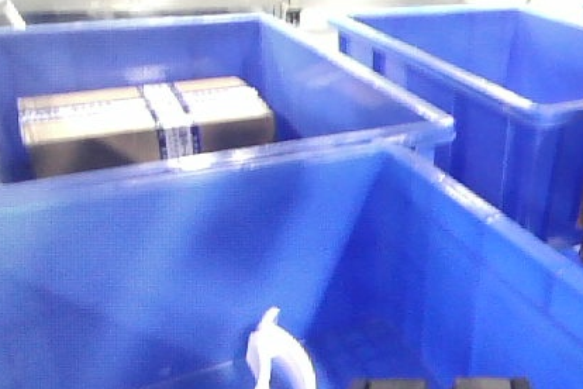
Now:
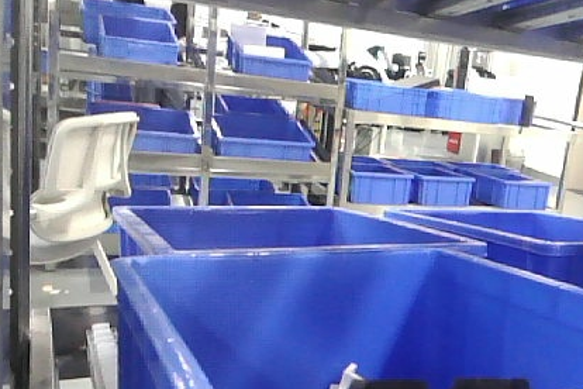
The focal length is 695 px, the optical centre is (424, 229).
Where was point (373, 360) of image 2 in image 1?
[304, 299]
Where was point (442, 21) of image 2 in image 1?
out of view
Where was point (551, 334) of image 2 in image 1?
[540, 333]
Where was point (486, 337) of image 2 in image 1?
[450, 294]
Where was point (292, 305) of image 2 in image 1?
[182, 246]
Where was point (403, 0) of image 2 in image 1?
out of view
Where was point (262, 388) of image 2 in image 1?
[156, 350]
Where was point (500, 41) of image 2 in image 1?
out of view
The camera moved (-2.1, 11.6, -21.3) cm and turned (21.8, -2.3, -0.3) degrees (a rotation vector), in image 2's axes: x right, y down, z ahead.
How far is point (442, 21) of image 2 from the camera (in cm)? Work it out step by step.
Same point in image 1: out of view, so can't triangulate
Depth by eye ≈ 131.5 cm
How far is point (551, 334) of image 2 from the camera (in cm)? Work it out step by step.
Same point in image 1: (540, 333)
Lens distortion: small
Without the rotation = (540, 333) rotated by (-21.8, 2.3, 0.3) degrees = (587, 638)
Parallax in y = 638 - 334 = 304 px
Pixels from centre = 638 - 229 = 409 px
Depth = (focal length × move down - pixels from centre × move ahead) / parallax = (695 × 11.6 - 409 × (-21.3)) / 304 = (8062 - (-8711.7)) / 304 = 16773.7 / 304 = 55.2 cm
